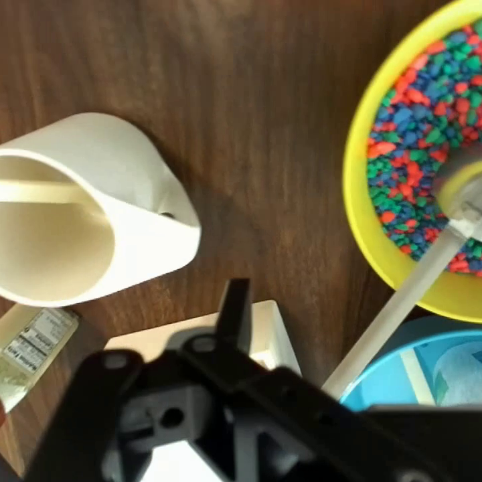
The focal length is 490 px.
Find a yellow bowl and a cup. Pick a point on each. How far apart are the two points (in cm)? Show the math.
Yellow bowl: pixel (472, 298), depth ≈ 29.0 cm
Cup: pixel (55, 255), depth ≈ 26.7 cm
Difference across the image ≈ 23.6 cm
Depth difference = 29.0 − 26.7 = 2.3 cm
Straight-line distance = √(difference across the image² + depth difference²) = √(23.6² + 2.3²) = 23.7 cm
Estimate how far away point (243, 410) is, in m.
0.09
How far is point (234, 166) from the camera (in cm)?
31.6
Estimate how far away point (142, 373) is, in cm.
10.7
